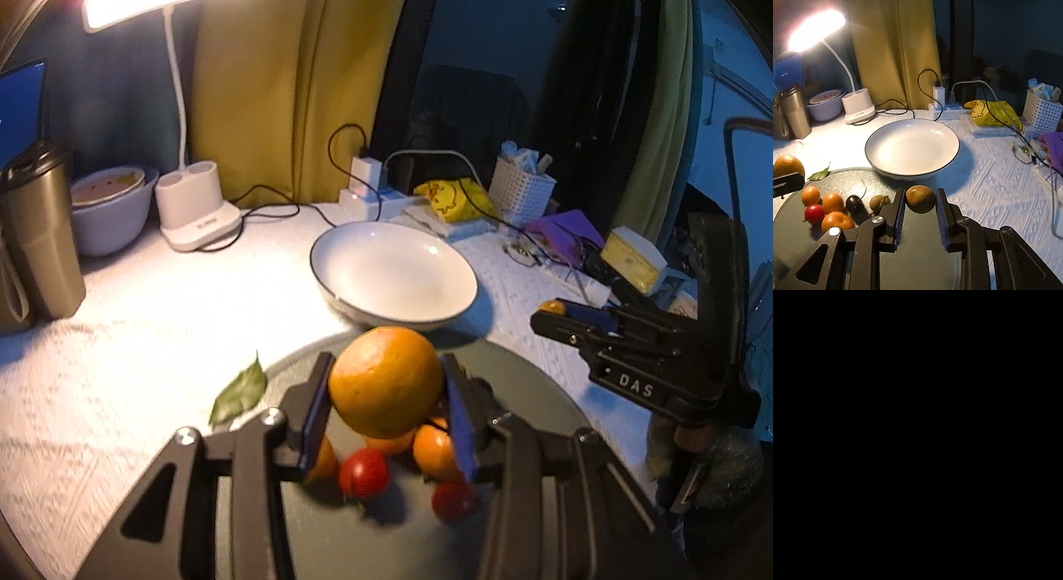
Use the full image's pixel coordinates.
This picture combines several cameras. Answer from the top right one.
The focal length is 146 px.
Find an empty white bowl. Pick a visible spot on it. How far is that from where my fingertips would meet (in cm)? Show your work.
Where the fingertips would meet: pixel (921, 194), depth ≈ 12.9 cm
Empty white bowl: pixel (877, 142), depth ≈ 29.4 cm
Forward = object depth - fingertip depth = 29.4 - 12.9 = 16.5 cm
Right of the fingertips ≈ -9.0 cm
Down from the fingertips ≈ -6.2 cm
Straight-line distance = √(forward² + right² + down²) = √(16.5² + (-9.0)² + (-6.2)²) = 19.8 cm
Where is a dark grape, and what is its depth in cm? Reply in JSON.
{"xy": [854, 203], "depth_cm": 17.4}
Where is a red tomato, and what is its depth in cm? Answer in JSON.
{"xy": [814, 214], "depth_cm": 15.1}
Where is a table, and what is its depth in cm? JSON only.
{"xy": [988, 179], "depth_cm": 22.7}
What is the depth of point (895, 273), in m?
0.12
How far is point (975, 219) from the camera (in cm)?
17.6
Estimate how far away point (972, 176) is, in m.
0.24
